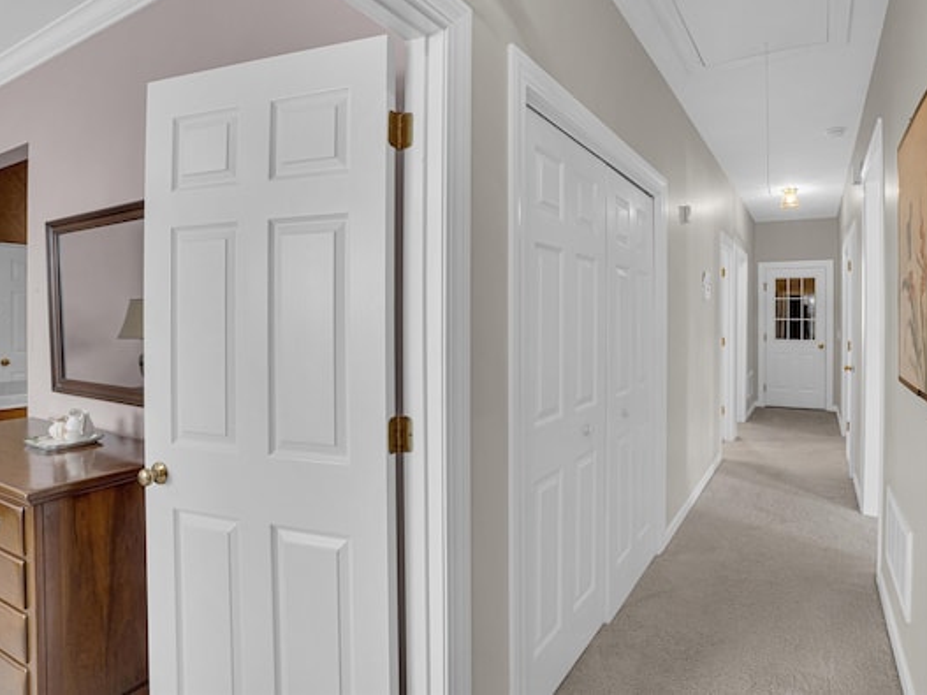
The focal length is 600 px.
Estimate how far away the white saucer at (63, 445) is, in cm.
219.1
